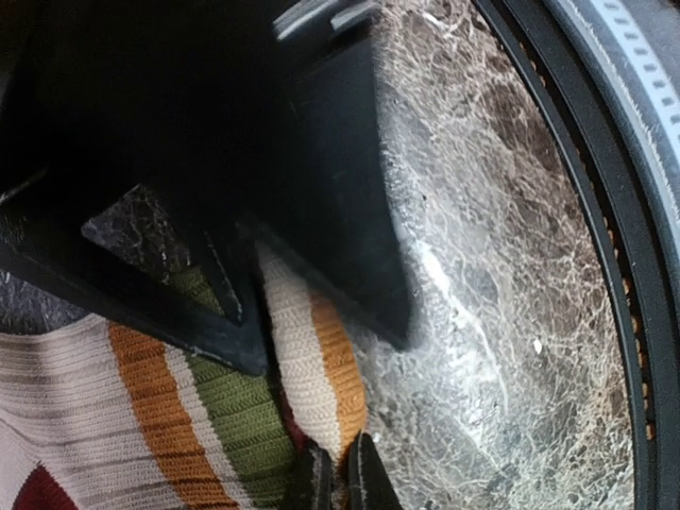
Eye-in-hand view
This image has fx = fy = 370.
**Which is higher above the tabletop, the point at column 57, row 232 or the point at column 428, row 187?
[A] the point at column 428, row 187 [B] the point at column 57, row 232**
[B] the point at column 57, row 232

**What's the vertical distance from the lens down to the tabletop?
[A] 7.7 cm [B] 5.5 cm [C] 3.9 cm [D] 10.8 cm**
[D] 10.8 cm

